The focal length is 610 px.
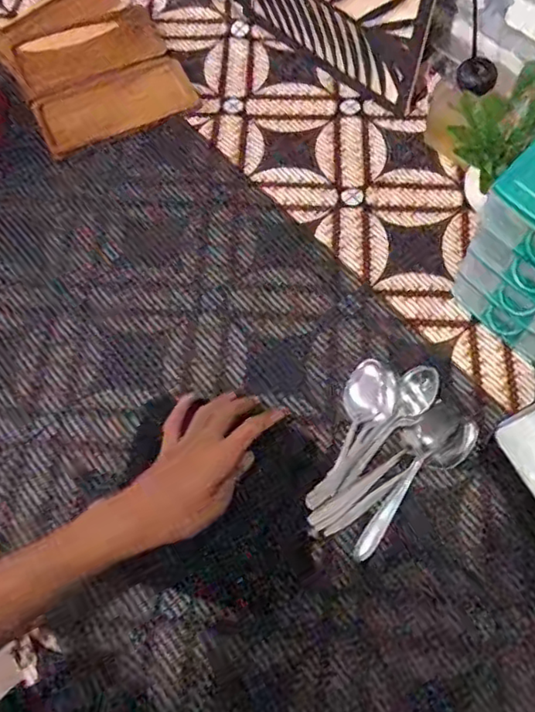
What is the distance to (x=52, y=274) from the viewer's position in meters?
0.707

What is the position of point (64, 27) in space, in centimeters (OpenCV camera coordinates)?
(-28.9, -47.0, 84.6)

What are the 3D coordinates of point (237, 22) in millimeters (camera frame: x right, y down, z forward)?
(-44, -491, 854)

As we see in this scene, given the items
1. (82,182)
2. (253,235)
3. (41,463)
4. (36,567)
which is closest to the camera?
(36,567)

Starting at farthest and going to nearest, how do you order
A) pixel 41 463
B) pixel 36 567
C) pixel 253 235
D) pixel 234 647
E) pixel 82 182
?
pixel 82 182 > pixel 253 235 > pixel 41 463 > pixel 234 647 > pixel 36 567

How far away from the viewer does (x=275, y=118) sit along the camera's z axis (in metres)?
0.789

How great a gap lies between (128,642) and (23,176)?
56.8 centimetres

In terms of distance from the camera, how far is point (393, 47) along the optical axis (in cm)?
70.9

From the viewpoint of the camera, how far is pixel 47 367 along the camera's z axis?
667 millimetres

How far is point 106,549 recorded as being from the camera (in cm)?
48.2

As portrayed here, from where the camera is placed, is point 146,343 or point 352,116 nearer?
point 146,343

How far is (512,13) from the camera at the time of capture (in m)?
0.614

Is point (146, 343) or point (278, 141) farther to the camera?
point (278, 141)

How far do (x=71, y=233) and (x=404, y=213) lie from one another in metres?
0.396

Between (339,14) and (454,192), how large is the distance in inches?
10.81

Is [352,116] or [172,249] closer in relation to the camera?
[172,249]

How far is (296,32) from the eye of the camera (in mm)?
804

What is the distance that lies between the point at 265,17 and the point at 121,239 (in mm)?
419

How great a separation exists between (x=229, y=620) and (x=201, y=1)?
87.7 cm

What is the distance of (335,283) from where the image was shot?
68.3 centimetres

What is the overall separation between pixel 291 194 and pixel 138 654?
19.90 inches

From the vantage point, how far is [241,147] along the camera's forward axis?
0.771 metres

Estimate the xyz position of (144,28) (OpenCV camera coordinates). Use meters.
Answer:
(-0.176, -0.470, 0.840)
